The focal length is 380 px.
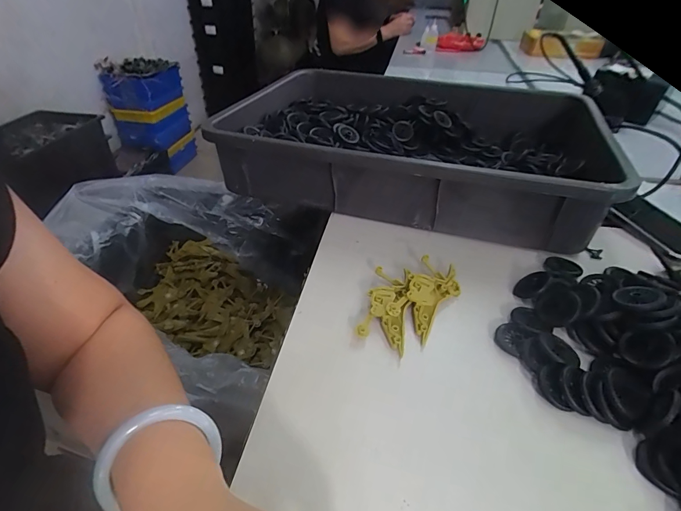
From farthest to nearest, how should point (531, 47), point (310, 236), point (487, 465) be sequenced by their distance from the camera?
point (531, 47) > point (310, 236) > point (487, 465)

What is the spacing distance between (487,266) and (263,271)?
0.54 meters

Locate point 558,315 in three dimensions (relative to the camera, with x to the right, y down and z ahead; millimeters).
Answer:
(199, 54, 350)

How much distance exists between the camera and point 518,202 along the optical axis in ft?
1.33

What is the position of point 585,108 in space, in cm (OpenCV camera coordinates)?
(37.5, -22.5, 58.7)

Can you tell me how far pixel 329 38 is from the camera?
187.3cm

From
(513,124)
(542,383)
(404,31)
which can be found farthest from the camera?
(404,31)

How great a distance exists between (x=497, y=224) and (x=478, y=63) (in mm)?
928

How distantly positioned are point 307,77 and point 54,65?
1.43 m

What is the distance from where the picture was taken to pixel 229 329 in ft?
2.31

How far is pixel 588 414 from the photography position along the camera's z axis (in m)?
0.29

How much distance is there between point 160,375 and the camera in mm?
279

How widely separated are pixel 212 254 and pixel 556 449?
2.370 ft

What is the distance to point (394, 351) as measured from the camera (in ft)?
1.12

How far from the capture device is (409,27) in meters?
1.54

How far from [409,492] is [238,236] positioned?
0.62 m

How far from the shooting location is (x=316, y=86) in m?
0.74

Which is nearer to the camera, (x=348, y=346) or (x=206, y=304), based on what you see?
(x=348, y=346)

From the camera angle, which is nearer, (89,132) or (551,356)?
(551,356)

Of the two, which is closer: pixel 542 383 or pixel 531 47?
pixel 542 383

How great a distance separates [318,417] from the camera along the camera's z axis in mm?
292

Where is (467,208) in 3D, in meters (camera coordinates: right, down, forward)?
(0.143, -0.053, 0.432)

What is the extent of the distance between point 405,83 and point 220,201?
0.40 m
